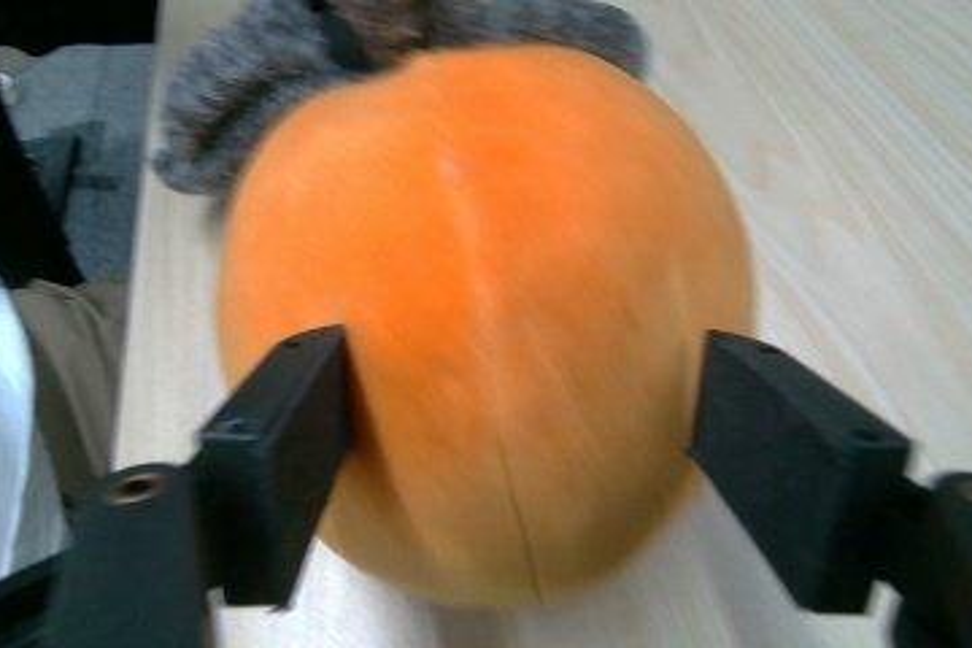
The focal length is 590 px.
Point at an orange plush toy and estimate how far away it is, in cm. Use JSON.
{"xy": [481, 214], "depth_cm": 8.5}
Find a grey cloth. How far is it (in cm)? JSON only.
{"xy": [263, 63], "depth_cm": 16.3}
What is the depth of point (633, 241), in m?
0.099
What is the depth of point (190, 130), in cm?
18.0
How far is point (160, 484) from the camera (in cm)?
6.3
